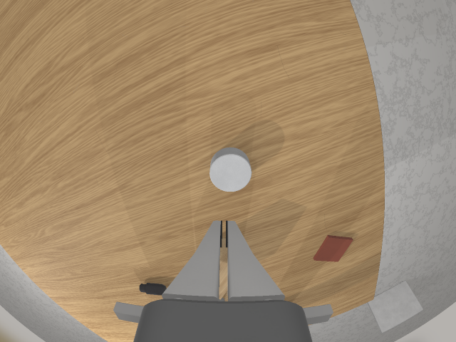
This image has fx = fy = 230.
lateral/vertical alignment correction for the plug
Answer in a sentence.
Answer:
Translate 12.9 centimetres to the left and 23.4 centimetres down.
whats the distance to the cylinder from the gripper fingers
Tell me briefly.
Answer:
Roughly 9.8 centimetres.
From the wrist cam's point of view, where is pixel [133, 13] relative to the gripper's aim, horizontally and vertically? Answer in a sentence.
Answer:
Shift it 9.7 centimetres to the left and 17.4 centimetres up.
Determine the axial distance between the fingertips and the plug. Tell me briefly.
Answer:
About 10.8 centimetres along the axis.
